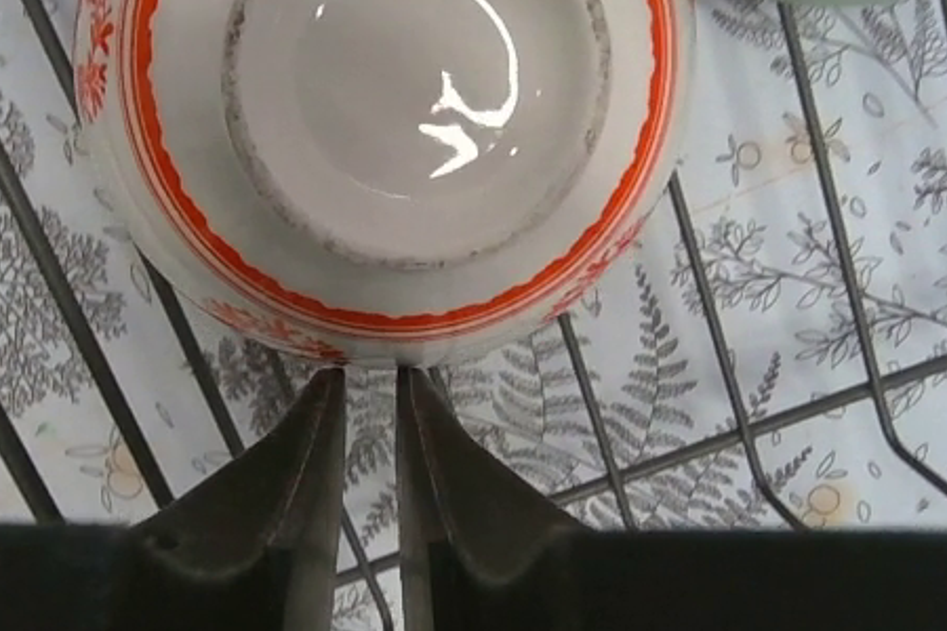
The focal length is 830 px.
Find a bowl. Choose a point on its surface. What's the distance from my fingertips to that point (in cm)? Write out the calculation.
Where the fingertips would meet: pixel (369, 389), depth ≈ 14.9 cm
Bowl: pixel (384, 43), depth ≈ 10.0 cm
Forward = object depth − fingertip depth = 10.0 − 14.9 = -4.9 cm
Right of the fingertips ≈ 0.2 cm
Down from the fingertips ≈ -4.8 cm
Straight-line distance = √(forward² + right² + down²) = √((-4.9)² + 0.2² + (-4.8)²) = 6.9 cm
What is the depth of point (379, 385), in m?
0.20
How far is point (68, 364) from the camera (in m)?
0.20
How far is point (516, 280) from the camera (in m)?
0.12
